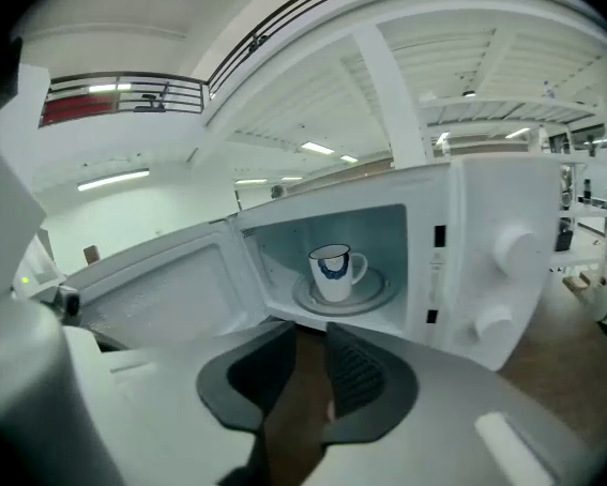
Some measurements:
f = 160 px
How far does the camera sit from pixel (x=181, y=162)? -> ~2.712 m
Please report the distance between the lens and the white cup at pixel (x=335, y=271). -> ~0.249 m
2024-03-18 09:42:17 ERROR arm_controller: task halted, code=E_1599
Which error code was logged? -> E_1599
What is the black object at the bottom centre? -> A two-fingered gripper.
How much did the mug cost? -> I can't tell the mug's price from a photo.
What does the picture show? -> A robot gripper faces an open white microwave with a white mug on its turntable, in a large, bright indoor space.
